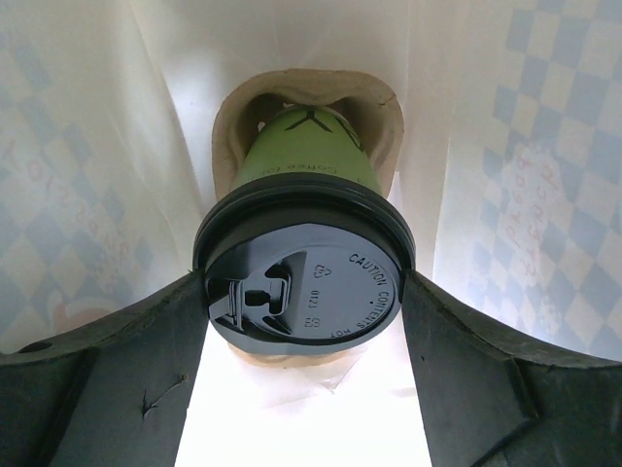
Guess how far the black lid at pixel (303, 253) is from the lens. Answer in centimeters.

13.2 centimeters

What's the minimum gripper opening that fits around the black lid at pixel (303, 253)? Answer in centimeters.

8.2 centimeters

